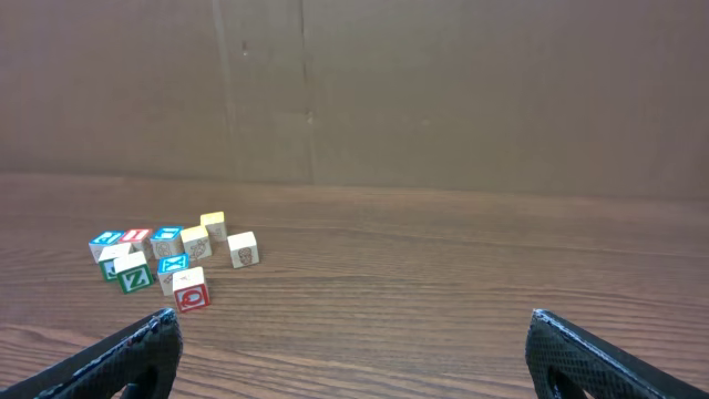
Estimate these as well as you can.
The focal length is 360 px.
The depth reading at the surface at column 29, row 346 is 12.9 inches.
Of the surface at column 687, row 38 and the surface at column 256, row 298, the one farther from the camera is the surface at column 687, row 38.
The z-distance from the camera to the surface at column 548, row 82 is 20.8 inches.
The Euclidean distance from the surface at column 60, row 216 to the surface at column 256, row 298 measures 16.2 inches.
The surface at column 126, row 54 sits 24.2 inches from the camera.
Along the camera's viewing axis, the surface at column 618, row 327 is 13.2 inches out.
